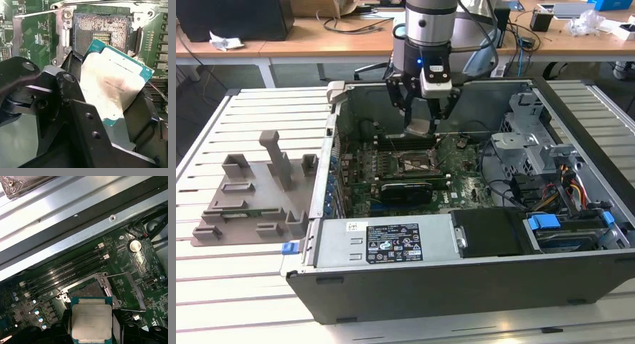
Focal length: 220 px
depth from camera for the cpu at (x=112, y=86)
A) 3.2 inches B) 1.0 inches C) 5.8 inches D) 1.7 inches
C)
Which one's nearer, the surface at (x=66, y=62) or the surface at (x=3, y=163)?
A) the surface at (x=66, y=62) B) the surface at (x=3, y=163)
A)
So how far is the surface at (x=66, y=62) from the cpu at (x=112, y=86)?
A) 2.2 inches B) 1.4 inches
B)
